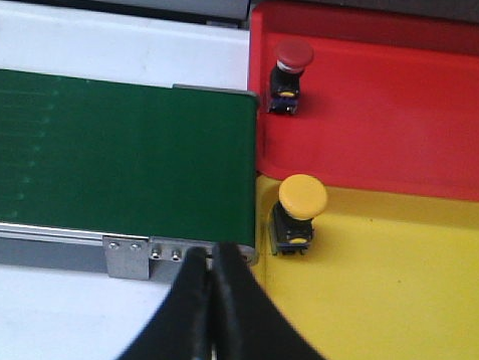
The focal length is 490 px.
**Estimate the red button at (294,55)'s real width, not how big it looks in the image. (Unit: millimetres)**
About 34 mm.

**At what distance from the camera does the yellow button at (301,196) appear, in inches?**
Depth: 14.8 in.

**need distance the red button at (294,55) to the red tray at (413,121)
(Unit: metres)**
Just about 0.162 m.

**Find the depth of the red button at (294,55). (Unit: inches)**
About 18.5 in from the camera.

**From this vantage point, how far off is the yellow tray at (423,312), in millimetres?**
Estimated at 406 mm.

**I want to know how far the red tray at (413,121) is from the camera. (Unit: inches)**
20.9 in.

